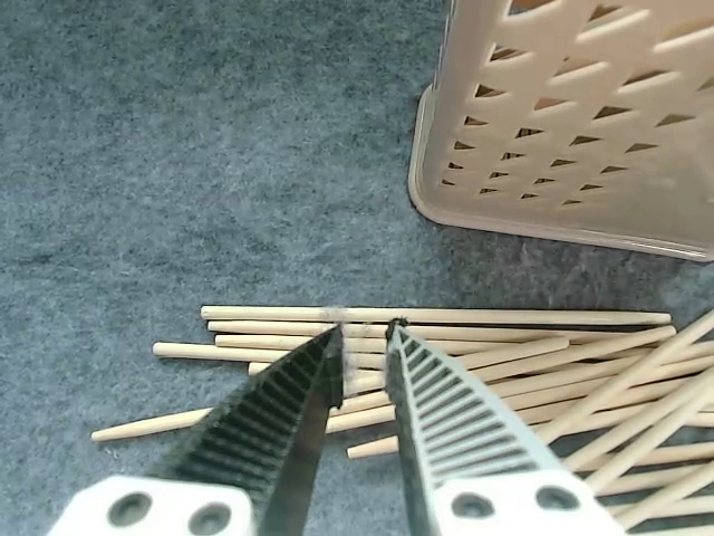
Question: Work out how far the spot at x=542, y=69 is from the camera's viewpoint.
[A] 7.5cm
[B] 18.4cm
[C] 11.8cm
Answer: [C] 11.8cm

Question: Work out how far the spot at x=697, y=28 is from the camera's viewpoint.
[A] 34.9cm
[B] 5.2cm
[C] 18.5cm
[D] 9.8cm
Answer: [D] 9.8cm

Question: Work out how far the spot at x=174, y=396 is from the camera's viewpoint.
[A] 42.7cm
[B] 20.5cm
Answer: [B] 20.5cm

Question: Work out how far the spot at x=354, y=209 is from the camera's viewpoint.
[A] 40.9cm
[B] 74.5cm
[C] 22.5cm
Answer: [C] 22.5cm

Question: Work out how far the spot at x=443, y=324 is from the camera's viewpoint.
[A] 21.0cm
[B] 42.6cm
Answer: [A] 21.0cm

